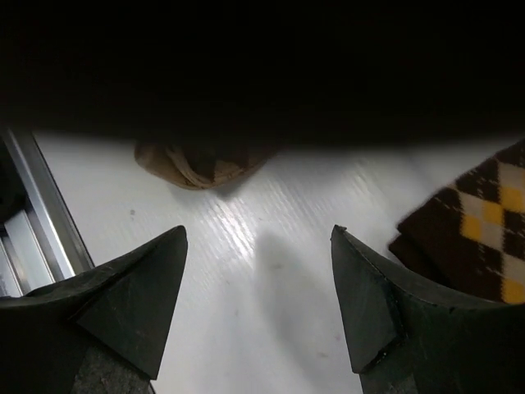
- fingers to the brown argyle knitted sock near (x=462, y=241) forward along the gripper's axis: 1.1 cm
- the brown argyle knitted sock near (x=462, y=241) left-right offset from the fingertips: right 10.9 cm
